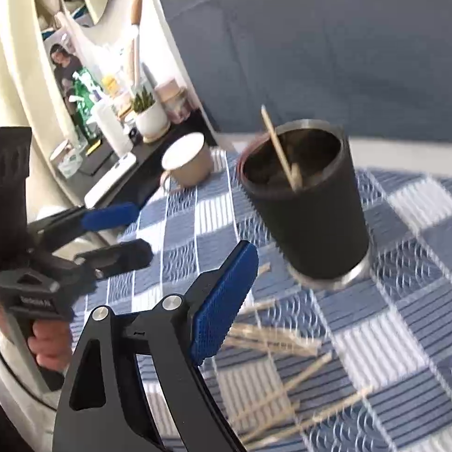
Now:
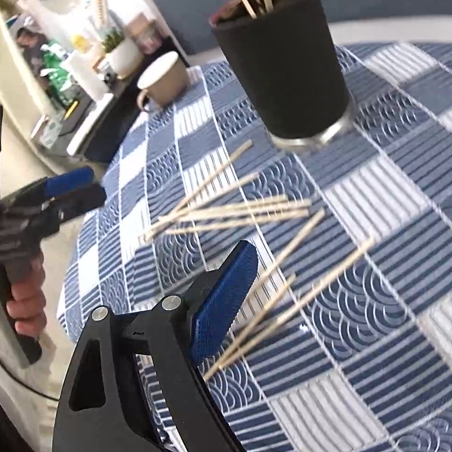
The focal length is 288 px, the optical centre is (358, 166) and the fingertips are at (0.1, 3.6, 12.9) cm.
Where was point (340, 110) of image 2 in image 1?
[358, 255]
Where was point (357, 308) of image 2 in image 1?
[349, 437]
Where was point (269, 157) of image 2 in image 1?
[286, 287]
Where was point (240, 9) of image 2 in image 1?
[270, 148]
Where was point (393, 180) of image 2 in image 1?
[398, 336]
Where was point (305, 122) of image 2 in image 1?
[322, 265]
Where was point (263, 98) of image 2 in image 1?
[285, 233]
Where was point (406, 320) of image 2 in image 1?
out of view
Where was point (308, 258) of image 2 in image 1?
[312, 390]
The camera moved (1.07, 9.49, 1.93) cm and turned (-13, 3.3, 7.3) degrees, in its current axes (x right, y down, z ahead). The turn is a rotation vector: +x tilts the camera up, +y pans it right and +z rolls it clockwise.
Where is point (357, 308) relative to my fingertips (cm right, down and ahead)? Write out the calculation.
Same point in image 1: (349, 437)
Lens distortion: too large to triangulate
Depth ≈ 21.4 cm
Right of the camera ≈ -0.1 cm
Down from the camera ≈ 11.5 cm
From the fingertips = (right, down, depth) - fingertips = (-0.1, 11.5, 21.4) - (0.1, 3.6, 12.9) = (-0.2, 7.9, 8.5) cm
Between the fingers? no
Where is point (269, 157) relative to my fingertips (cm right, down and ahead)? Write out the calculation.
Same point in image 1: (286, 287)
Lens distortion: too large to triangulate
Depth ≈ 32.4 cm
Right of the camera ≈ -10.4 cm
Down from the camera ≈ -1.0 cm
From the fingertips = (right, down, depth) - fingertips = (-10.4, -1.0, 32.4) - (0.1, 3.6, 12.9) = (-10.5, -4.6, 19.5) cm
Between the fingers? no
